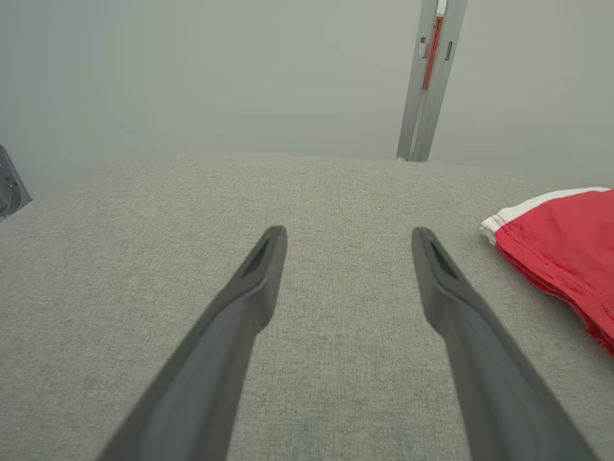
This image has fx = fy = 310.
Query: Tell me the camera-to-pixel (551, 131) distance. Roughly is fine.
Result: 665 millimeters.
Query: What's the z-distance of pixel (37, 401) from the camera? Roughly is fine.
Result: 181 millimeters.
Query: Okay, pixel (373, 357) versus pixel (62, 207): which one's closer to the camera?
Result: Pixel (373, 357).
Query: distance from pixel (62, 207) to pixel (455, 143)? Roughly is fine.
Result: 729 millimeters.
